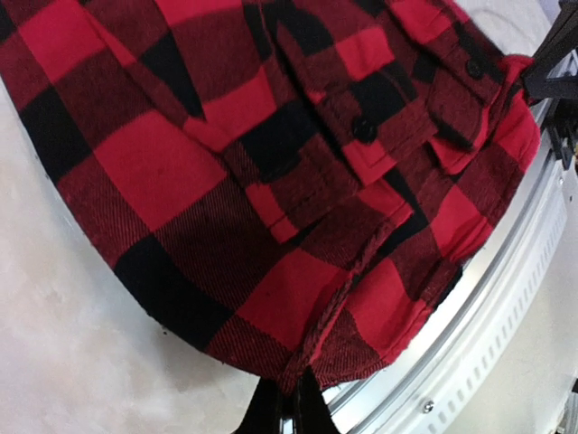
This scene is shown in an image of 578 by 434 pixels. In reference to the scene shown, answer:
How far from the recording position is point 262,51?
116 millimetres

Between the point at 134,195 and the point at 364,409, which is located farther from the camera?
the point at 364,409

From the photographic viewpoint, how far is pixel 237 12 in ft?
0.370

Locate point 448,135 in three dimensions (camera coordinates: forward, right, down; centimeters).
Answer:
(14.8, 8.8, -4.2)

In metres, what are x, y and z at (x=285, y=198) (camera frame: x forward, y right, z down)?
(0.119, 0.000, -0.005)

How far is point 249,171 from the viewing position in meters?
0.119

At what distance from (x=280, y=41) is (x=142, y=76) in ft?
0.194

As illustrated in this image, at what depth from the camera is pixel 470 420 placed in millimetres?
183

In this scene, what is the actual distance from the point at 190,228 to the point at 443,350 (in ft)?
0.558

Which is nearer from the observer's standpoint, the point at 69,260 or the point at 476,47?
the point at 69,260

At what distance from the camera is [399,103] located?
13.1 cm

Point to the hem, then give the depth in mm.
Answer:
[302, 366], 84 mm

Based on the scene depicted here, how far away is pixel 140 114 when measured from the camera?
0.107 metres

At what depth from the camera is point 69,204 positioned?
96 mm

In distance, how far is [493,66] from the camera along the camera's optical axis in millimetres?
145

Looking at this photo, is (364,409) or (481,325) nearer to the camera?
(364,409)

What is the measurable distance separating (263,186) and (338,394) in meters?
0.113

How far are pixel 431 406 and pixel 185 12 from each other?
0.261 metres
